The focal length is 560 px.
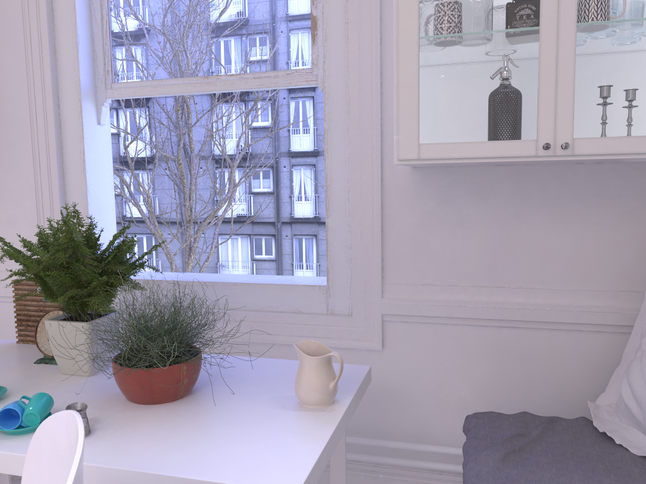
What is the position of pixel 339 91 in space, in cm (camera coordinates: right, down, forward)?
(6, -54, 199)

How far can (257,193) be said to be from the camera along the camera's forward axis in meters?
5.65

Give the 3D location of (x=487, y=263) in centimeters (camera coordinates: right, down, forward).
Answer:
(55, 7, 188)

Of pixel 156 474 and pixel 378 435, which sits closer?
pixel 156 474

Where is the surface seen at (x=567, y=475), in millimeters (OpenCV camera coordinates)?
(583, 557, 1334)

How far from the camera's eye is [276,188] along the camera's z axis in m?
5.59

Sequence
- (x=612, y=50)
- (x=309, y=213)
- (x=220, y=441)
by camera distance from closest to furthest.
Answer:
(x=220, y=441), (x=612, y=50), (x=309, y=213)

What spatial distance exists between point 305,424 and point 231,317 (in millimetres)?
899

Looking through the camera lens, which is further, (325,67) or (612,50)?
(325,67)

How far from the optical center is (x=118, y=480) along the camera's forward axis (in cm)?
114

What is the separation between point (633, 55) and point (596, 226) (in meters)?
0.60

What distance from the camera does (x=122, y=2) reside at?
2.30 meters

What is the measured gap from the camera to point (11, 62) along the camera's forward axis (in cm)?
230

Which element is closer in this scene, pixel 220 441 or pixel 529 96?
pixel 220 441

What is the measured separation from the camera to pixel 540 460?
1403 mm

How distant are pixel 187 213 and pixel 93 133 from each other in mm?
1737

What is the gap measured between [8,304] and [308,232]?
3360 millimetres

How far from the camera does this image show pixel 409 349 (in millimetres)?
1986

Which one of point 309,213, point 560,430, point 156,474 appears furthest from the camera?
point 309,213

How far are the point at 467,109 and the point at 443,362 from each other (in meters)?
0.91

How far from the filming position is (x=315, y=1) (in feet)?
6.82

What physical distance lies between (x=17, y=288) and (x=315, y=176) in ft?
12.0

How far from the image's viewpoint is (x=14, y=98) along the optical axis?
2.32 metres
